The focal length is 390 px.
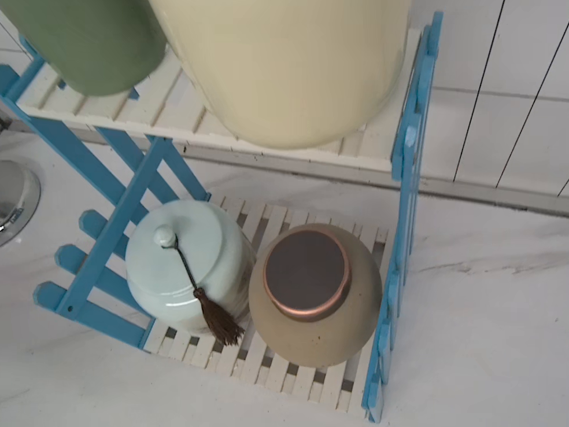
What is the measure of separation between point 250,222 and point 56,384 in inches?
11.76

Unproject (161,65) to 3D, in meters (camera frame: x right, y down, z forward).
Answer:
(-0.084, -0.096, 0.294)

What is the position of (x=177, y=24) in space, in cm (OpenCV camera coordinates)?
(-4.4, -7.4, 17.8)

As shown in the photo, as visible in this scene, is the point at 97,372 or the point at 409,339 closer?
the point at 409,339

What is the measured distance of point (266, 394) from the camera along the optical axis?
434 millimetres

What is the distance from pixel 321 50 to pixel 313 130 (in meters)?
0.044

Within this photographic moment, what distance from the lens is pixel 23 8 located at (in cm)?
23.8

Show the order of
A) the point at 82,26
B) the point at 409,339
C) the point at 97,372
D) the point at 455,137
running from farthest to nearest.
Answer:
the point at 97,372
the point at 455,137
the point at 409,339
the point at 82,26

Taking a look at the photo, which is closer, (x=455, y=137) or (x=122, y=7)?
(x=122, y=7)

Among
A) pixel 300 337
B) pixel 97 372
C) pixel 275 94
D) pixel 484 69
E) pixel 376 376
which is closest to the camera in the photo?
pixel 275 94

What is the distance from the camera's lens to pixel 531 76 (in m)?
0.367

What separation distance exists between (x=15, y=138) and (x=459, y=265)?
0.763m

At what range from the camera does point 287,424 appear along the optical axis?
0.413m

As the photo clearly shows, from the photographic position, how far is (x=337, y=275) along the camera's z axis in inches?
12.34

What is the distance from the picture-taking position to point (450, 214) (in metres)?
0.488

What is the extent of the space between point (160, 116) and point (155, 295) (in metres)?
0.170

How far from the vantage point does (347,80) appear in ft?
0.617

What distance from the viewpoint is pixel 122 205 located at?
41.5 centimetres

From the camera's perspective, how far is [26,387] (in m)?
0.508

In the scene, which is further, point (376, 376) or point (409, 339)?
point (409, 339)

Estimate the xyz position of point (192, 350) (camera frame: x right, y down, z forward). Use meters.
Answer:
(-0.106, 0.154, 0.470)

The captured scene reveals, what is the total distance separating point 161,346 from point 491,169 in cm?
46.6

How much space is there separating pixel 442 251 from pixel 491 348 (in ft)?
0.393
